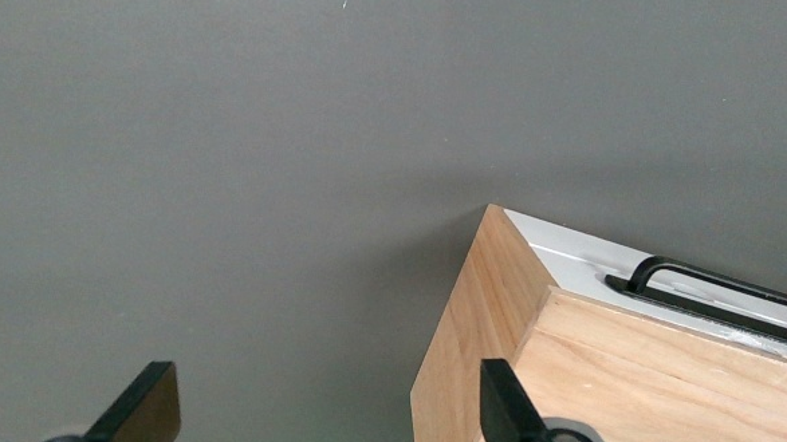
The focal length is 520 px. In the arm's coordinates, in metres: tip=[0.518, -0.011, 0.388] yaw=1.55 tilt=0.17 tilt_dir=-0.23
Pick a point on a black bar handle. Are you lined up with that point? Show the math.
Black bar handle: pixel (656, 263)
Going straight down, the gripper lands at: (366, 161)
Gap right in the image ≈ 0.229 m
Gap up in the image ≈ -0.053 m
Image right, in the arm's axes = (cos(yaw), sin(yaw)) = (cos(1.55), sin(1.55)) = (0.021, 1.000)
Image up, in the arm's axes = (-sin(yaw), cos(yaw)) = (-1.000, 0.021)
Move = gap right * image right + gap up * image up = 0.229 * (0.021, 1.000) + (-0.053) * (-1.000, 0.021) = (0.058, 0.228) m
Goal = tip + move = (0.518, -0.011) + (0.058, 0.228) = (0.576, 0.217) m
Length of the move = sqrt(0.058^2 + 0.228^2) = 0.235 m
Lined up (within 0.02 m)? 0.235 >= 0.02, so no
